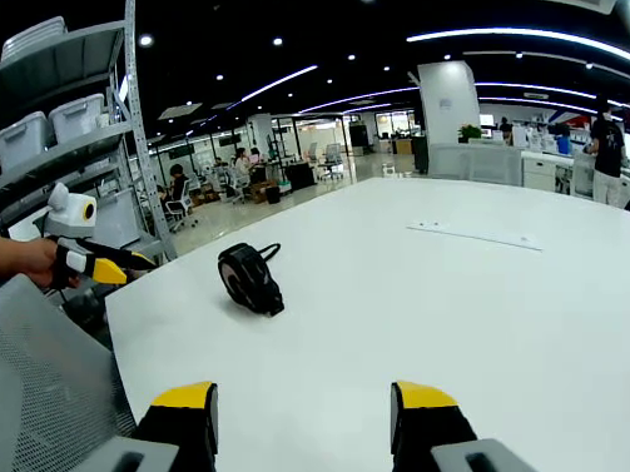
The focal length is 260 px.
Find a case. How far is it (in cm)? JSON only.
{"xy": [249, 277], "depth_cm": 32.9}
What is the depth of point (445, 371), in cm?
20.3
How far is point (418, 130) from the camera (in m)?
4.981
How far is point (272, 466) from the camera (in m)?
0.153
